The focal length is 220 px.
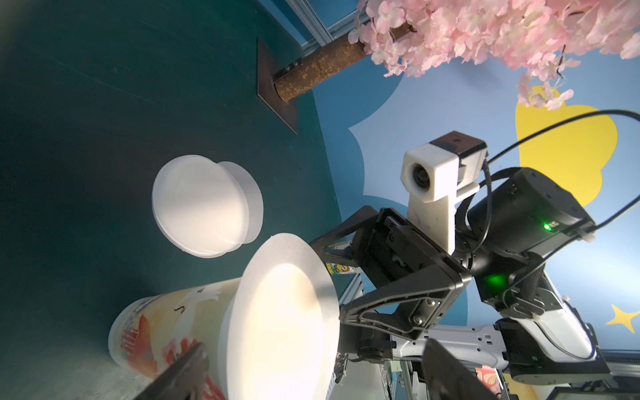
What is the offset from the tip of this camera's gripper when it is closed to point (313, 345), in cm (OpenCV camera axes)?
(-0.2, 3.6, 6.1)

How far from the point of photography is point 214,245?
0.290m

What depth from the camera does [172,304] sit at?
6.42 inches

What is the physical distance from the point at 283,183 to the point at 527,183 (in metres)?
0.371

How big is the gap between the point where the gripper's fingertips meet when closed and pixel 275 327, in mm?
42

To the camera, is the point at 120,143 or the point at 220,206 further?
the point at 220,206

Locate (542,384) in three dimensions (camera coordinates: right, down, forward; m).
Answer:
(0.361, 0.252, 0.351)

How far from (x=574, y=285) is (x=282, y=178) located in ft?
2.575

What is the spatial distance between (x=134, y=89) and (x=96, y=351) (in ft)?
0.777

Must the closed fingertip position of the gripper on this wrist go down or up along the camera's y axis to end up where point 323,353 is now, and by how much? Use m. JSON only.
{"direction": "down", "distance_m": 0.046}

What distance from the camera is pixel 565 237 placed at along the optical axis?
18.6cm

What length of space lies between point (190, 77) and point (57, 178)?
0.645 feet

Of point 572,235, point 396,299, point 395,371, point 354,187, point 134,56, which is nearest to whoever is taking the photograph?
point 396,299

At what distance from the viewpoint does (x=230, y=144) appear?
34.8cm

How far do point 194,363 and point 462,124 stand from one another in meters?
0.730

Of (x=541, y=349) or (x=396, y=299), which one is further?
(x=541, y=349)

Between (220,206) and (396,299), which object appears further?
(220,206)

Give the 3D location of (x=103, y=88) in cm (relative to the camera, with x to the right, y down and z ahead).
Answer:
(-20.4, -11.3, 21.4)

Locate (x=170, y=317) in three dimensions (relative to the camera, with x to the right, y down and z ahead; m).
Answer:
(-0.099, 0.066, 0.152)

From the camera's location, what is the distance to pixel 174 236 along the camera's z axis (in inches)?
9.70

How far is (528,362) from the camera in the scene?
1.176 ft

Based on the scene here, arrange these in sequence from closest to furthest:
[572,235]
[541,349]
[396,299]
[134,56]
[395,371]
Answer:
[396,299], [572,235], [134,56], [541,349], [395,371]

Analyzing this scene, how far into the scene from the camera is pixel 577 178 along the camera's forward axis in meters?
0.539

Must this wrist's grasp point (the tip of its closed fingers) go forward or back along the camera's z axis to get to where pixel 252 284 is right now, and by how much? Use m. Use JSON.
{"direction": "forward", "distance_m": 0.024}

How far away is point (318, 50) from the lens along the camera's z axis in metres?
0.439

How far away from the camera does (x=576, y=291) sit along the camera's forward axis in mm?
578

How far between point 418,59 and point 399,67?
0.144 ft
